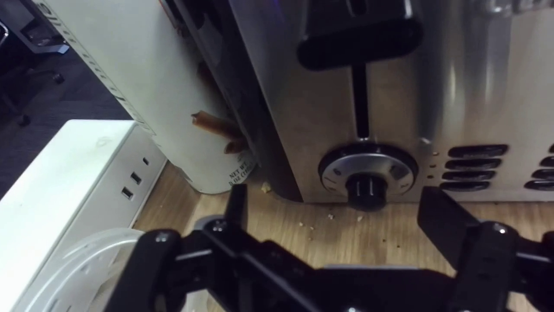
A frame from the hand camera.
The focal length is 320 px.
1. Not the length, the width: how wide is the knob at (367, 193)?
about 2.0cm
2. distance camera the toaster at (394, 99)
about 13.4cm
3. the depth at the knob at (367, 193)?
about 16.1cm
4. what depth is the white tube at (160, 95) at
about 17.2cm
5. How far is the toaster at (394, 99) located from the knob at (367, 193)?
about 5.0cm
